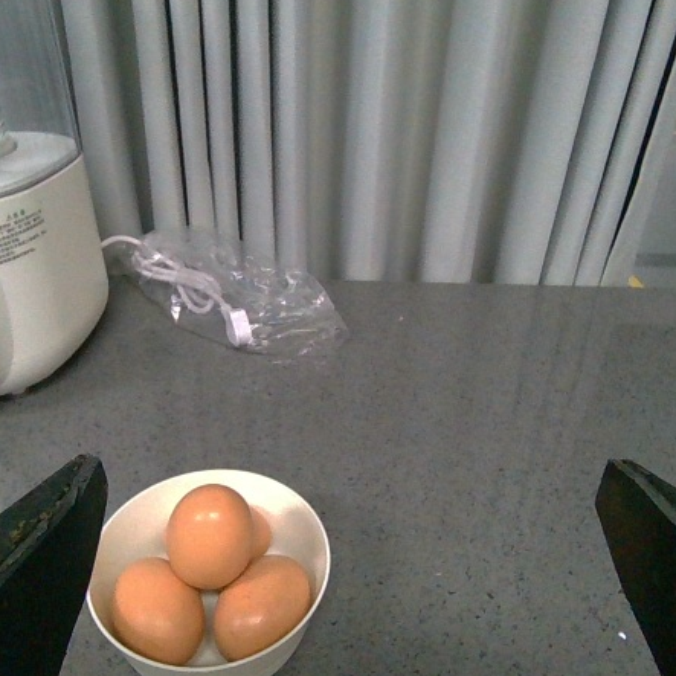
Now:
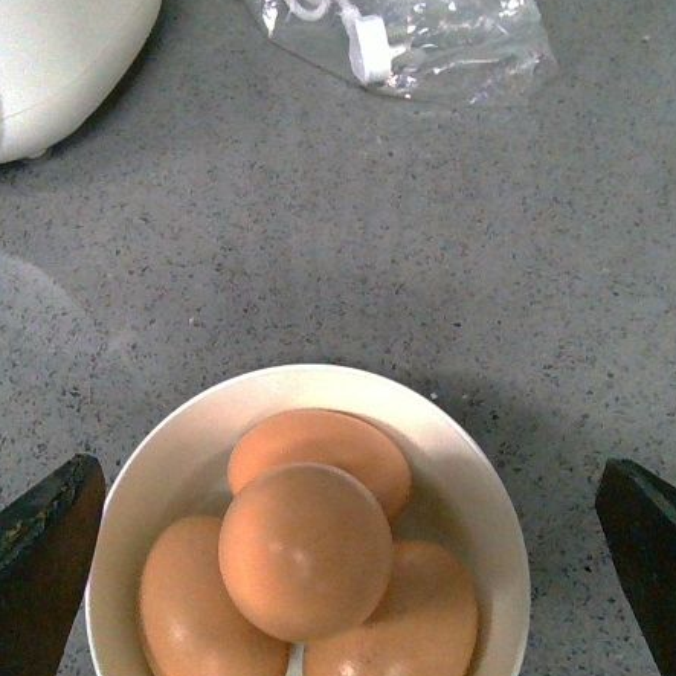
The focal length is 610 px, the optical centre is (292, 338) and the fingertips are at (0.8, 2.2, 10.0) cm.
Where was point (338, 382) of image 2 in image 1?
[226, 478]
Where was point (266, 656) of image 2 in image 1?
[193, 616]
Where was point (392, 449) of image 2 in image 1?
[259, 514]
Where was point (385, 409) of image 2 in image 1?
[255, 494]
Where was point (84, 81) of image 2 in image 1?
[61, 344]
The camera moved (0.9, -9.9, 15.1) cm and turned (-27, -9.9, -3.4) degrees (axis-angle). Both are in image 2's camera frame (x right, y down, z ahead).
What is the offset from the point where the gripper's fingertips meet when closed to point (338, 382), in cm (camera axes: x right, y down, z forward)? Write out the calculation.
In image 1: (226, 478)
Lens distortion: small
Without the rotation = (226, 478) rotated by (27, 9.9, 3.4) degrees = (334, 184)
Disparity in y = 184 - 382 = -198 px
Pixels from centre = 184 - 338 = -154 px
Depth = (focal length · move down - pixels from centre · move ahead) / disparity = (610 · (-9.9) - (-154) · 15.1) / (-198) = (-6039 - (-2325.4)) / (-198) = -3713.6 / (-198) = 18.8 cm
Right of the camera = (x - centre x) · depth / focal length = (338 - 292) · 18.8 / 610 = 1.4 cm
Down from the camera = (y - centre y) · depth / focal length = (382 - 338) · 18.8 / 610 = 1.4 cm
Offset = (right, down, depth) - fingertips = (1.4, 1.4, 18.8) - (0.8, 2.2, 10.0) = (0.6, -0.8, 8.8) cm
Would closing now pinch that exact spot? no
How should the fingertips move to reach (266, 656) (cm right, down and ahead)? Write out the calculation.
In image 1: (193, 616)
Lens distortion: small
Without the rotation = (193, 616) rotated by (27, 9.9, 3.4) degrees = (299, 307)
Disparity in y = 307 - 656 = -349 px
Pixels from centre = 307 - 338 = -31 px
Depth = (focal length · move down - pixels from centre · move ahead) / disparity = (610 · (-9.9) - (-31) · 15.1) / (-349) = (-6039 - (-468.1)) / (-349) = -5570.9 / (-349) = 16.0 cm
Right of the camera = (x - centre x) · depth / focal length = (266 - 292) · 16.0 / 610 = -0.7 cm
Down from the camera = (y - centre y) · depth / focal length = (656 - 338) · 16.0 / 610 = 8.3 cm
Offset = (right, down, depth) - fingertips = (-0.7, 8.3, 16.0) - (0.8, 2.2, 10.0) = (-1.5, 6.1, 6.0) cm
Would closing now pinch that exact spot? no
